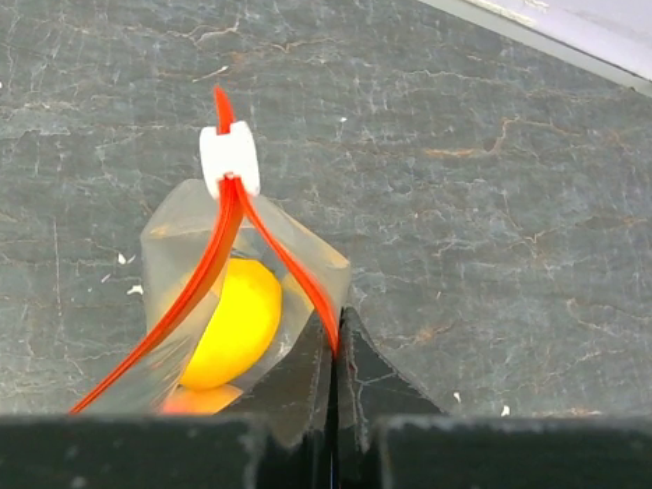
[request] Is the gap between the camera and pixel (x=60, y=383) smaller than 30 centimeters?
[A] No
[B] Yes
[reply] A
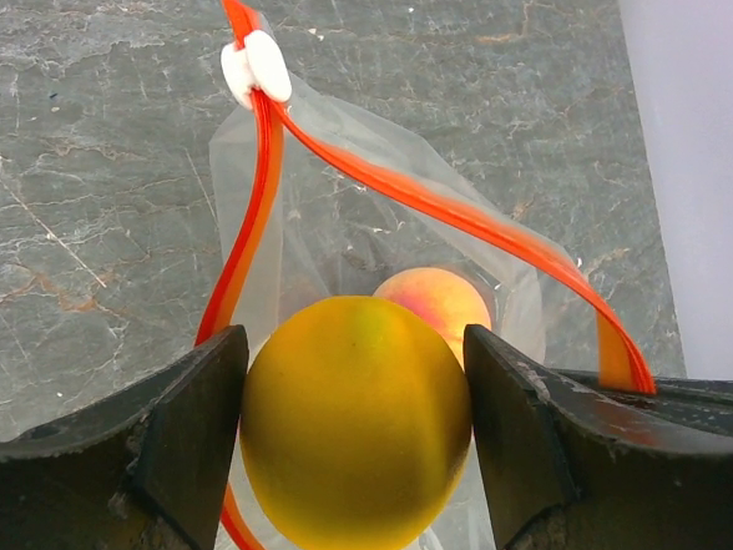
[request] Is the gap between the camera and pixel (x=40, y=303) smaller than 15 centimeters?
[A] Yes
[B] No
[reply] B
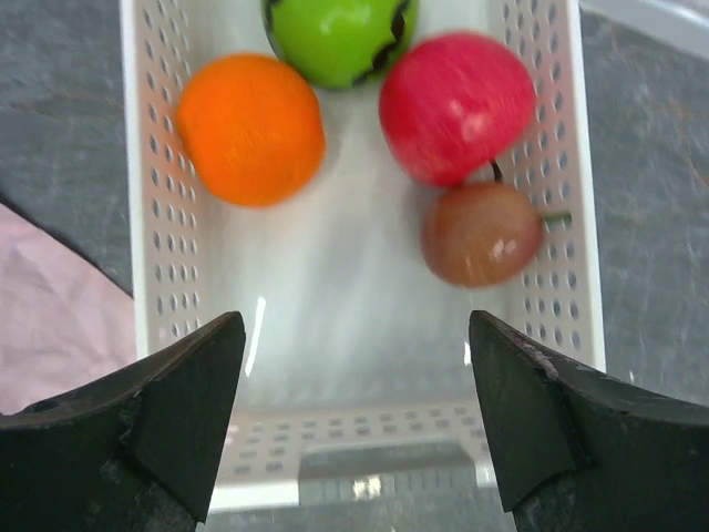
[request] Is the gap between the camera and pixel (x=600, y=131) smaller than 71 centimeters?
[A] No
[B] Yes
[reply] B
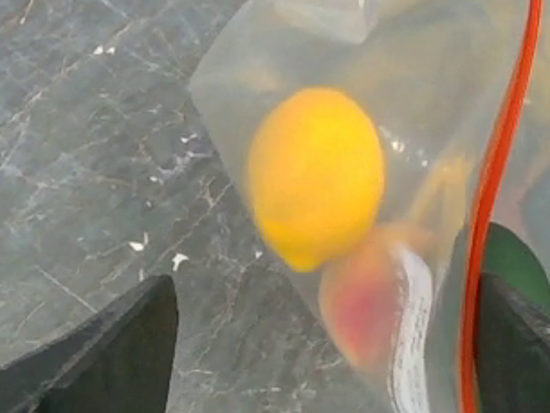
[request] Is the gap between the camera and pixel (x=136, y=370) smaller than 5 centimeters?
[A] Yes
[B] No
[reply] B
